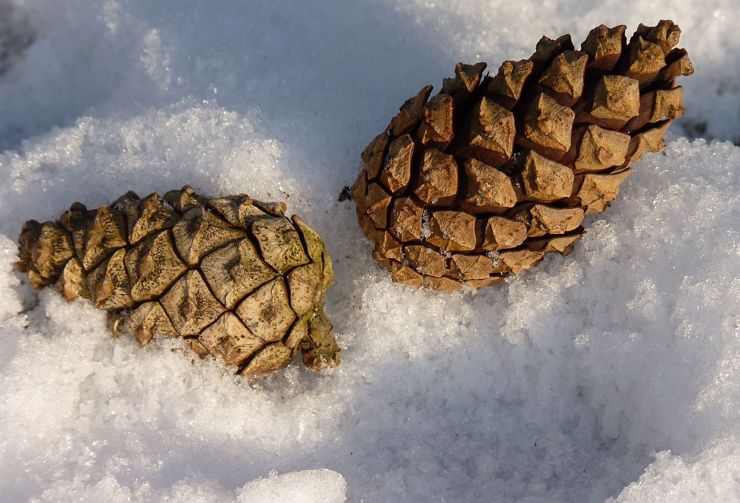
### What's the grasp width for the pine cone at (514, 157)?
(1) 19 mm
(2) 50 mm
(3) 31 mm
3

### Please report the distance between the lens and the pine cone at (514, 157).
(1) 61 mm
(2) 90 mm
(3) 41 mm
2

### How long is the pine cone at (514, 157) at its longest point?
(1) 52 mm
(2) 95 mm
1

